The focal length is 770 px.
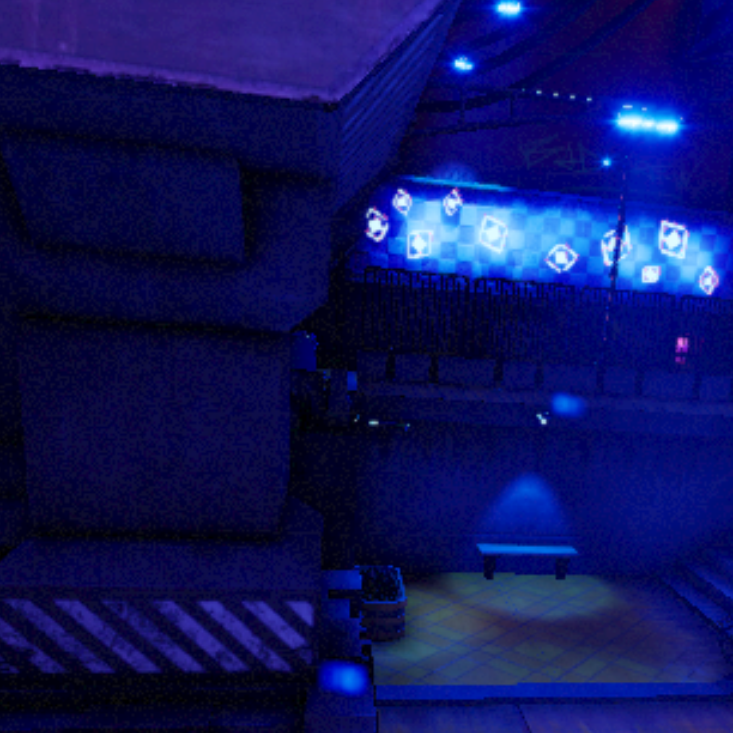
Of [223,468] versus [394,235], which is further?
[394,235]

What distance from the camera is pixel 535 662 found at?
13.2 meters

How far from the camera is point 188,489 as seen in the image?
7.15 m

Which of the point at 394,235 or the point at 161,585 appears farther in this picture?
the point at 394,235

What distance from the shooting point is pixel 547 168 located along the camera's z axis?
2480cm

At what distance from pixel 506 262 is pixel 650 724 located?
51.8 feet

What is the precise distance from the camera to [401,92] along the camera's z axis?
591 cm

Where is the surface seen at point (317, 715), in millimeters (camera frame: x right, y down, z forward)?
(-439, 3098, 6456)

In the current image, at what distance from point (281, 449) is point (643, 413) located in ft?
42.3

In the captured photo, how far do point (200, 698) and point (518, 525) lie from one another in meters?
12.5

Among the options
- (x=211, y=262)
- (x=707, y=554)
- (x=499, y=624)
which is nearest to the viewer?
(x=211, y=262)

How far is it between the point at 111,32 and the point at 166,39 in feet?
0.77

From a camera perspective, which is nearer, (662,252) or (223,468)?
(223,468)

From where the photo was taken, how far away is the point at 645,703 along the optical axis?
11.9 meters

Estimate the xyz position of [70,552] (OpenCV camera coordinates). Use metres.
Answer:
(-2.60, 1.71, 7.07)

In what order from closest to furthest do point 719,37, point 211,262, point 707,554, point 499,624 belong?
point 211,262
point 499,624
point 707,554
point 719,37

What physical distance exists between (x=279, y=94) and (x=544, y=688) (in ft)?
36.2

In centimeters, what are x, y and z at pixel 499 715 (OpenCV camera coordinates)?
(214, 564, 1143)

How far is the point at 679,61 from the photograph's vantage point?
24071mm

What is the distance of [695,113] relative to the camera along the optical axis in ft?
81.5

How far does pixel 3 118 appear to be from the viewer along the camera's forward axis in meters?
5.67

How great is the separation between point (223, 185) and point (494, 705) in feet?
30.5

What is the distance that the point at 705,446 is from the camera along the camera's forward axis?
1824 centimetres
